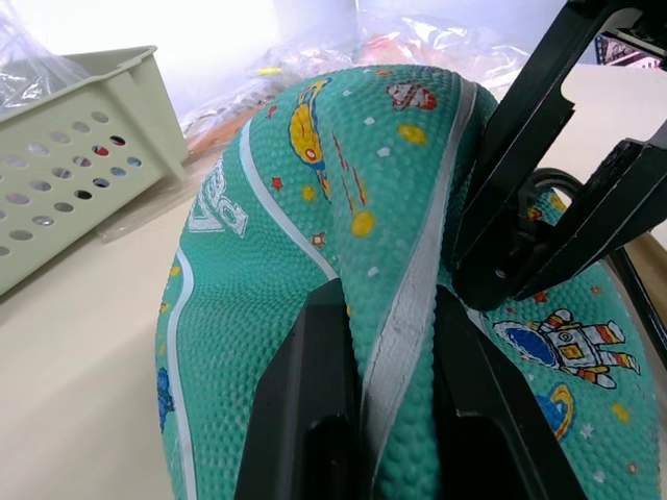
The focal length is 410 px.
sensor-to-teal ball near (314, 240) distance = 11 cm.
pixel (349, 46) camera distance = 64 cm.
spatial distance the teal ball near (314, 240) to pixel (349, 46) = 62 cm.
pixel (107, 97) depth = 33 cm.
